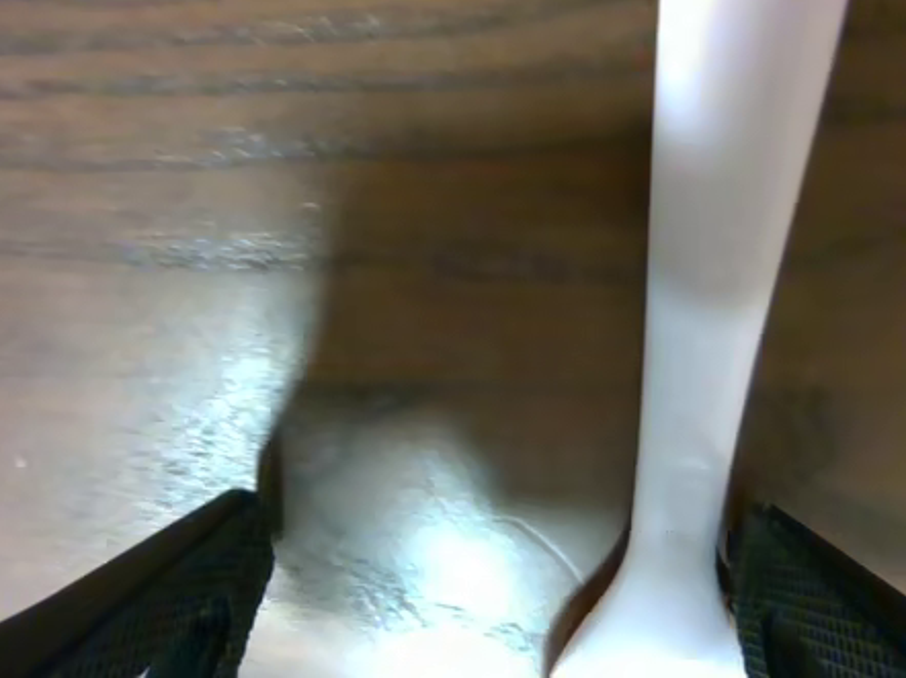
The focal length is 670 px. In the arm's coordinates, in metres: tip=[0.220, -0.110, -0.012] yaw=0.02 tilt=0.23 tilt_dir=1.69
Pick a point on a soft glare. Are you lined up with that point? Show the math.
Soft glare: pixel (439, 554)
Spot straight below the gripper: (493, 531)
Error right in the picture ≈ -0.008 m
Error up in the picture ≈ -0.004 m
Picture right, in the arm's axes = (cos(yaw), sin(yaw)) = (cos(0.02), sin(0.02)) = (1.000, 0.020)
Picture up, in the arm's axes = (-sin(yaw), cos(yaw)) = (-0.020, 1.000)
Move = error right × picture right + error up × picture up = -0.008 × (1.000, 0.020) + (-0.004) × (-0.020, 1.000) = (-0.008, -0.004) m
New position = tip + move = (0.220, -0.110) + (-0.008, -0.004) = (0.212, -0.114) m
Distance to move = √((-0.008)² + (-0.004)²) = 0.009 m
Lined up (within 0.02 m)? 0.009 < 0.02, so yes
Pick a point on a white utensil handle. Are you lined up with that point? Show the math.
White utensil handle: pixel (726, 185)
Spot straight below the gripper: (493, 531)
Error right in the picture ≈ 0.029 m
Error up in the picture ≈ 0.051 m
Picture right, in the arm's axes = (cos(yaw), sin(yaw)) = (cos(0.02), sin(0.02)) = (1.000, 0.020)
Picture up, in the arm's axes = (-sin(yaw), cos(yaw)) = (-0.020, 1.000)
Move = error right × picture right + error up × picture up = 0.029 × (1.000, 0.020) + 0.051 × (-0.020, 1.000) = (0.028, 0.052) m
New position = tip + move = (0.220, -0.110) + (0.028, 0.052) = (0.248, -0.058) m
Distance to move = √(0.028² + 0.052²) = 0.059 m
Lined up (within 0.02 m)? 0.059 ≥ 0.02, so no
